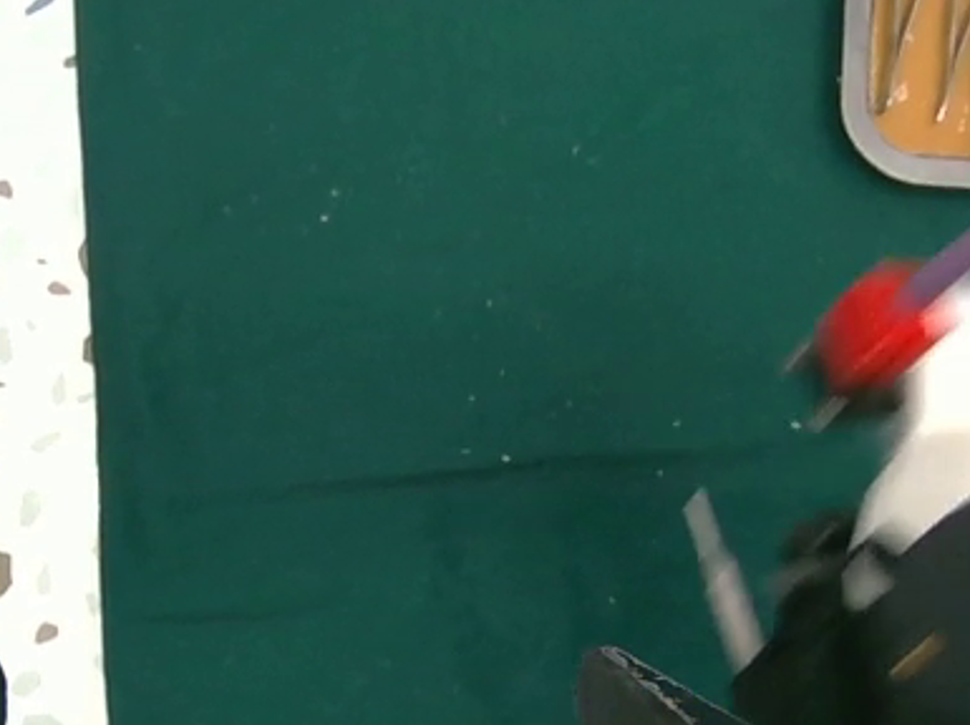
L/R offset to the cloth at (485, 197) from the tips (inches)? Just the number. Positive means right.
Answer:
2.9
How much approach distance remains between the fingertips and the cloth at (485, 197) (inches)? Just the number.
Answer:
12.7
